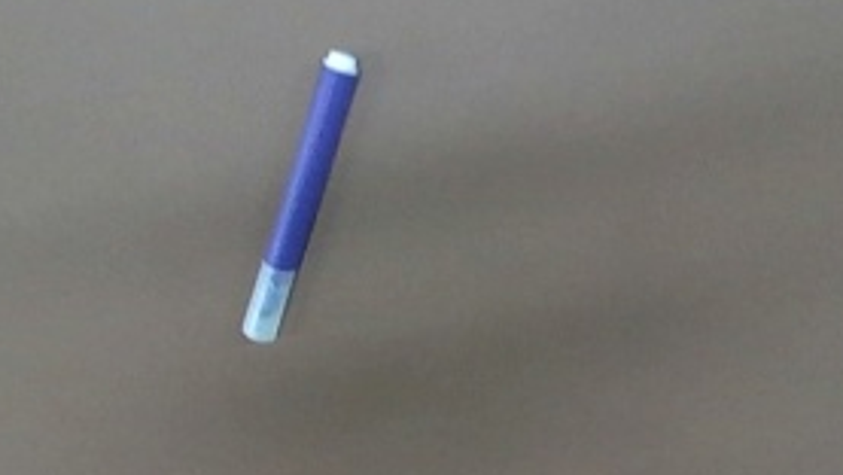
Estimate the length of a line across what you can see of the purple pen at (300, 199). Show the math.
Real size ≈ 13.6 cm
Edges: (257, 342), (346, 54)
Size in pixels = √((346 - 257)² + (342 - 54)²) = 301 px
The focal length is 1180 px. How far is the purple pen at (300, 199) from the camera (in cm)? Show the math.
Depth = focal length × real size / size in pixels = 1180 × 13.6 / 301 = 53.3 cm
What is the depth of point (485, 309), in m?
0.536
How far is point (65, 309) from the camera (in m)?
0.539
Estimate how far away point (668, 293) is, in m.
0.532
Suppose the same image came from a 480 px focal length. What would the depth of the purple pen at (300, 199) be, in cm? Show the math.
Depth = focal length × real size / size in pixels = 480 × 13.6 / 301 = 21.7 cm
